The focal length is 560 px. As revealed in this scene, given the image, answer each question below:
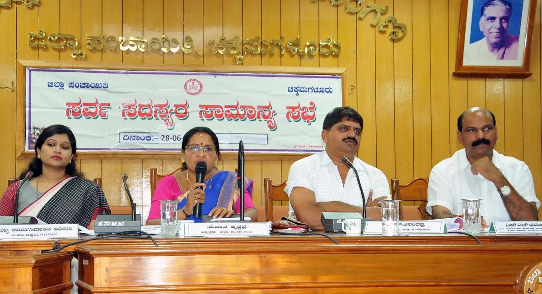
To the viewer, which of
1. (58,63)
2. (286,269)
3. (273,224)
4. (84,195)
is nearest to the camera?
(286,269)

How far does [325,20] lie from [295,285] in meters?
2.98

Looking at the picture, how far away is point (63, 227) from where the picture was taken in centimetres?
192

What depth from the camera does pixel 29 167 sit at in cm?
302

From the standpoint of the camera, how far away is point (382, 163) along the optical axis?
419 centimetres

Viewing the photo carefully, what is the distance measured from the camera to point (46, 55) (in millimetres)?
3881

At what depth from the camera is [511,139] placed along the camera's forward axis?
4293 millimetres

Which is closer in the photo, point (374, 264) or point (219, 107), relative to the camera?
point (374, 264)

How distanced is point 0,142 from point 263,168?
1.83 m

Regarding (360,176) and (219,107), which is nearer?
(360,176)

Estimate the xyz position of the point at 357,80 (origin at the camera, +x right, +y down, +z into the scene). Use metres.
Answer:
(0.65, -0.50, 4.18)

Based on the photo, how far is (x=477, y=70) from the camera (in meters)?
4.21

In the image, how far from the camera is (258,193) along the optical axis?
4.08 meters

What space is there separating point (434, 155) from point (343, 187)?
4.95ft

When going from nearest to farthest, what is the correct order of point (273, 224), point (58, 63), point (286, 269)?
1. point (286, 269)
2. point (273, 224)
3. point (58, 63)

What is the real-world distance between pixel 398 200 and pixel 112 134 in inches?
95.2

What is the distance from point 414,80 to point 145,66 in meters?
2.01

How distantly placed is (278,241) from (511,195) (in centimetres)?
140

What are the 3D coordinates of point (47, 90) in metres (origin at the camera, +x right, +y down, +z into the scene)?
(-1.53, -0.39, 3.83)

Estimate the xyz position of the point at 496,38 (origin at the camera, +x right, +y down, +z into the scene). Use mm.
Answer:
(1690, -815, 4184)

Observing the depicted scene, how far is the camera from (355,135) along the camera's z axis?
297cm

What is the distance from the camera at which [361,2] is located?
165 inches

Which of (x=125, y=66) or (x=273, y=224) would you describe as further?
(x=125, y=66)
